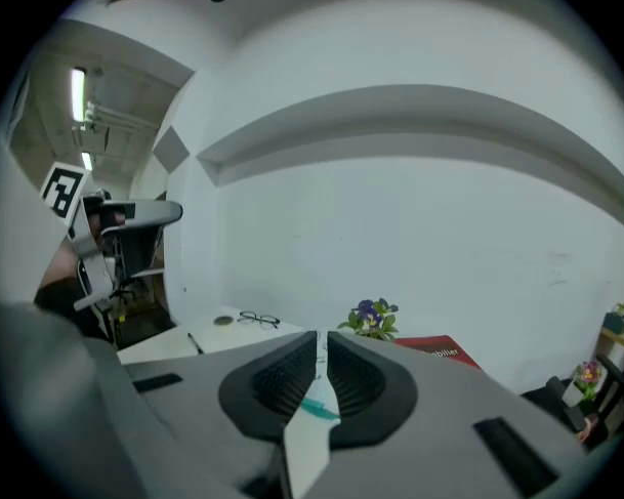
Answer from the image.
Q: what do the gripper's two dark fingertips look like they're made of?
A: they look like black ribbed rubber or soft plastic.
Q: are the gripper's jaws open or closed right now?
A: they're slightly open, with a narrow gap between them.
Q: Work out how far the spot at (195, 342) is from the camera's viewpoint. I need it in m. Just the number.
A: 0.314
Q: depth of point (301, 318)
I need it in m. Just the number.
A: 0.592
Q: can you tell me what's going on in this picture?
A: it's a fisheye view past a grey gripper with black fingertips, looking at a white table against a white wall, with glasses, a purple flower plant and a red book or box on it, and another grey device with a black and white marker off to the left.
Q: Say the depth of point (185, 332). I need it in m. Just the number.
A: 0.351
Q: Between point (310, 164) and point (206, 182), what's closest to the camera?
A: point (310, 164)
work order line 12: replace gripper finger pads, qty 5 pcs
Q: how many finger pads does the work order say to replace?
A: it says to replace 5 pcs.
